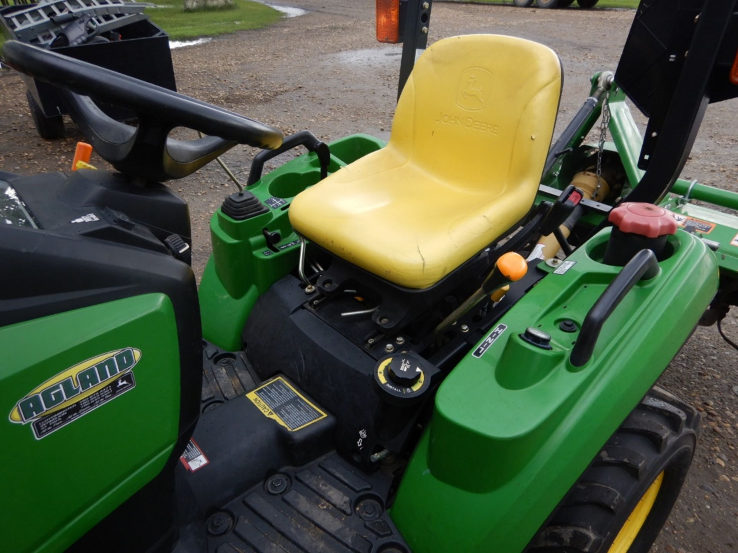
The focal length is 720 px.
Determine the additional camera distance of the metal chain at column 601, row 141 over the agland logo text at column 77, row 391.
2.9 feet.

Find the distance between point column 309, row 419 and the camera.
3.9 feet.

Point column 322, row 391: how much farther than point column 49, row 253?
1.5 feet.

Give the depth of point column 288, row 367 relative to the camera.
4.2 feet.

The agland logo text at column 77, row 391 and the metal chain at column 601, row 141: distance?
4.4 feet.

